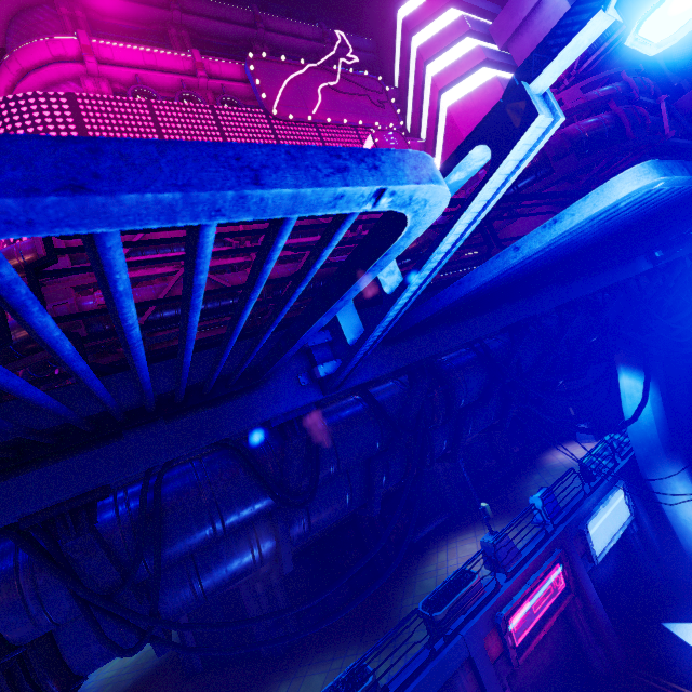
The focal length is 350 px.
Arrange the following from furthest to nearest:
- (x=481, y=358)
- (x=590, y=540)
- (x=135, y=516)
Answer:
(x=590, y=540)
(x=481, y=358)
(x=135, y=516)

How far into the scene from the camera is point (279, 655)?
1265 centimetres

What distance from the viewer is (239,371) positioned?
81.8 inches

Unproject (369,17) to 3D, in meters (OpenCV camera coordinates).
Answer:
(1.80, -25.39, 26.77)

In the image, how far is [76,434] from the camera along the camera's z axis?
6.73 ft

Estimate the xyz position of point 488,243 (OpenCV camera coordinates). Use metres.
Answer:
(2.03, -1.46, 4.93)

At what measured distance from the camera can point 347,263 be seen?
123 centimetres

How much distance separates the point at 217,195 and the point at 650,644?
1963 cm

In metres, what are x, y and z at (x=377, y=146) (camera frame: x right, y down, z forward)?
(2.00, -12.49, 21.66)

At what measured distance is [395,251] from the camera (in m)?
1.08

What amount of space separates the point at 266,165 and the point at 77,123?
19302 millimetres

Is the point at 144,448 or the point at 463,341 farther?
the point at 463,341

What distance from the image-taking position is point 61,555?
2.39 metres

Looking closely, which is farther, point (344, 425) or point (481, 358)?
point (481, 358)

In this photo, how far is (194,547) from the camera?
10.6ft

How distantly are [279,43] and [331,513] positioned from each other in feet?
96.5

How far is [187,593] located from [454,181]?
4829mm

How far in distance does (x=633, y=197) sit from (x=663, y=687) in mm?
17126

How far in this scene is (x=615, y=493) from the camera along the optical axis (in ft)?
46.5

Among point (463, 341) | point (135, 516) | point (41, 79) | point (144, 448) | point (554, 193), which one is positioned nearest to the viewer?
point (144, 448)

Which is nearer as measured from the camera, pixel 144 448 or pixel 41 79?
pixel 144 448

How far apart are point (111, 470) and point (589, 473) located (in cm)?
1776

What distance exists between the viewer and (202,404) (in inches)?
98.7
